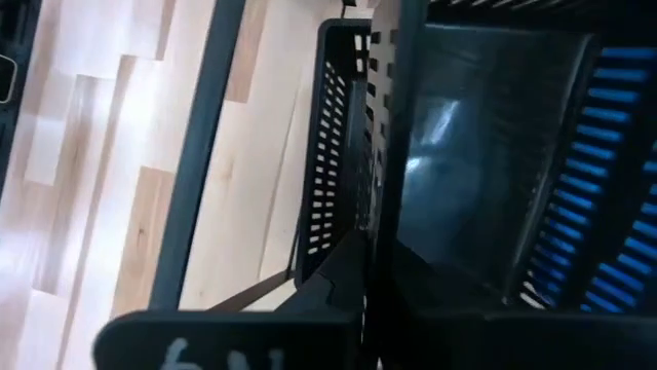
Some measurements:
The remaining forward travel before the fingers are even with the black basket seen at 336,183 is 12.6 centimetres.
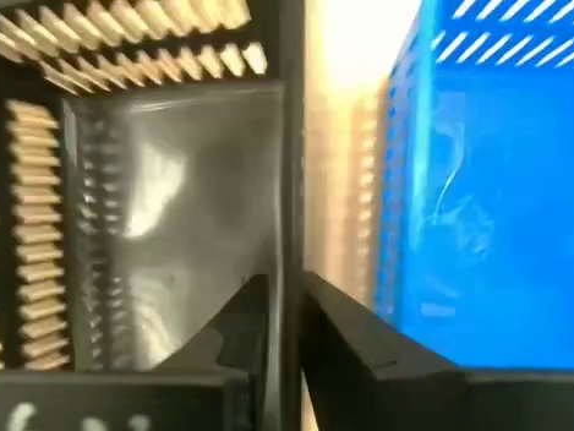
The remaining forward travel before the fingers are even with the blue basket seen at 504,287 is 4.2 centimetres.
